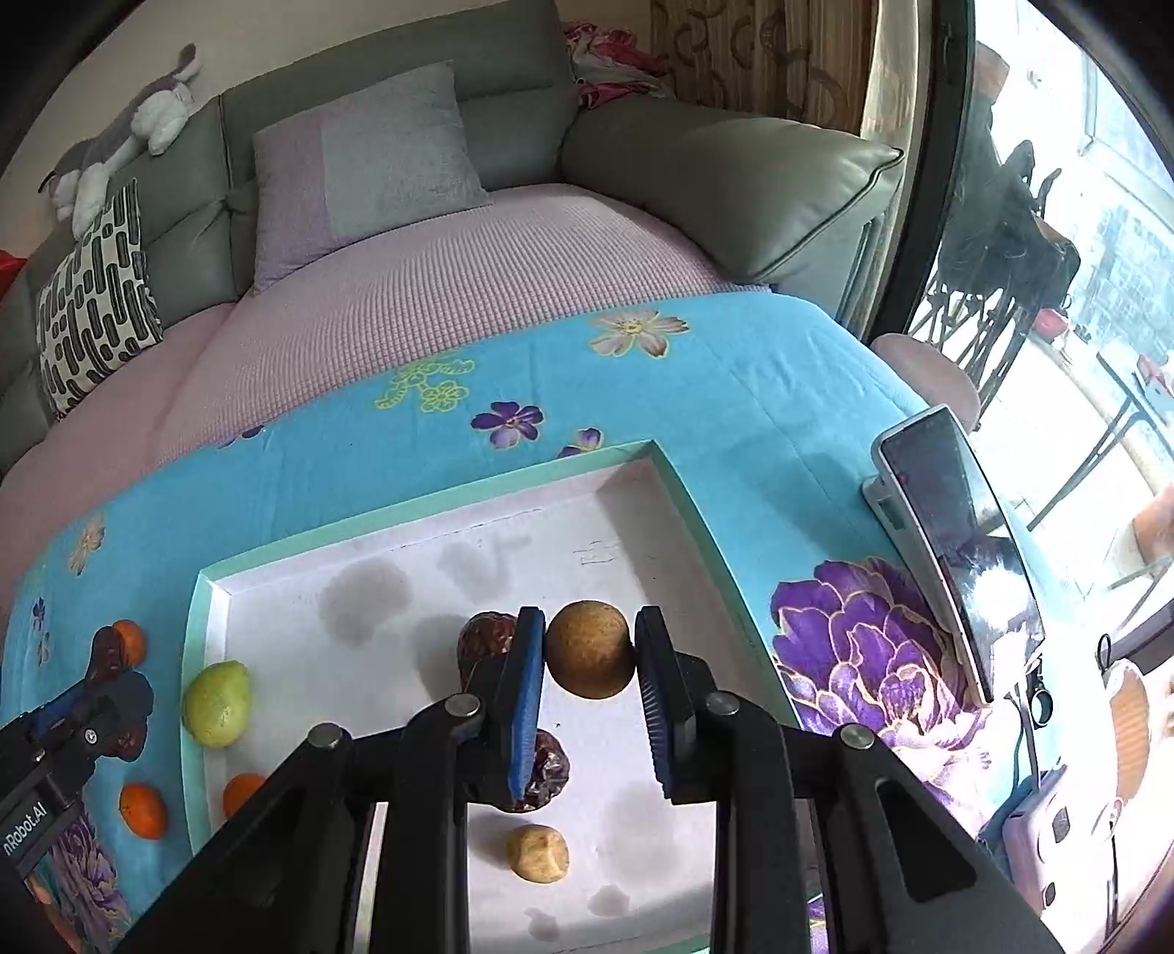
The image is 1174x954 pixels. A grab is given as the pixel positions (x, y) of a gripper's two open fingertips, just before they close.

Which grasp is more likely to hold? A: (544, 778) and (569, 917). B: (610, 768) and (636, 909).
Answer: A

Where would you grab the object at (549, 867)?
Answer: [[486, 851], [595, 849]]

